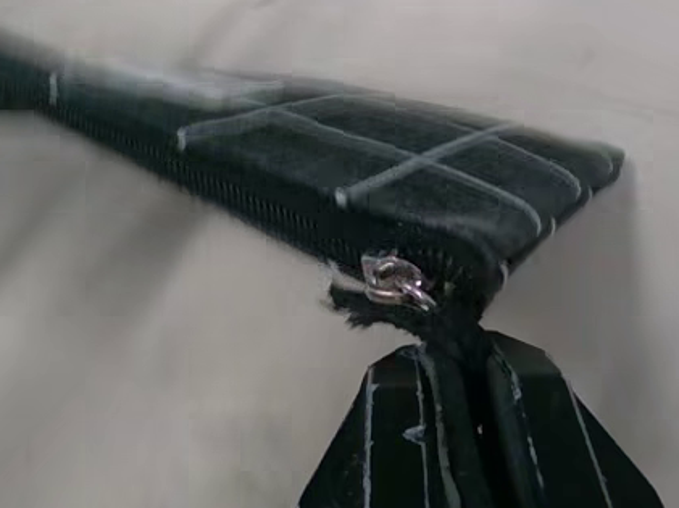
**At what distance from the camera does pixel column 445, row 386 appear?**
Maybe 7.4cm.

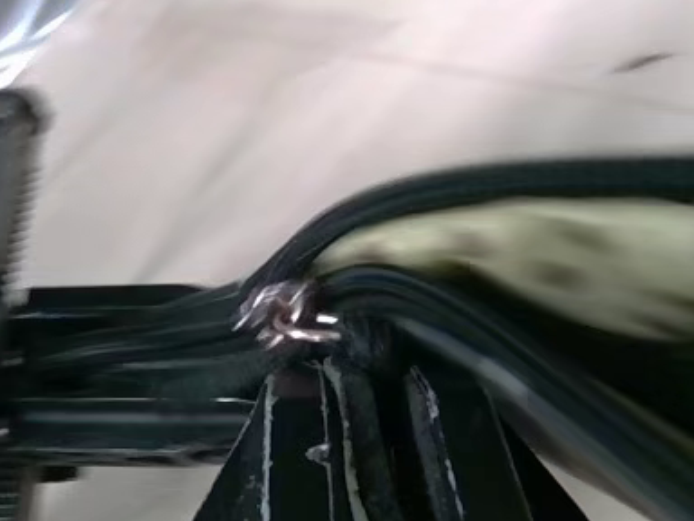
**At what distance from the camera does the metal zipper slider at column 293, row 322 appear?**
Maybe 9.0cm.

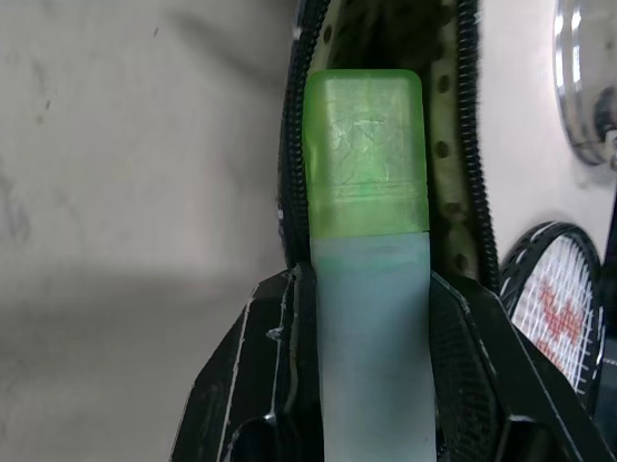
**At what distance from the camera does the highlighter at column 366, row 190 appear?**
Maybe 8.9cm.

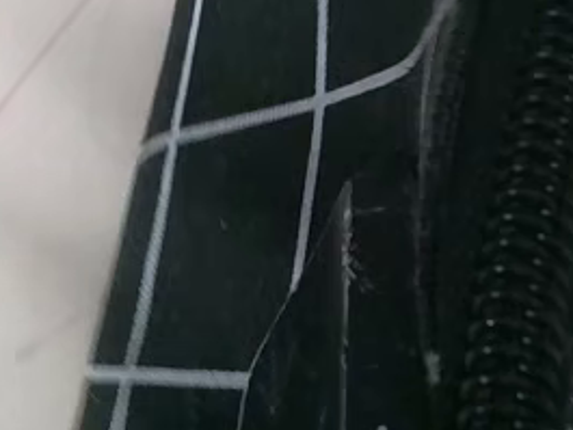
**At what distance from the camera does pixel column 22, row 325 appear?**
Maybe 16.9cm.

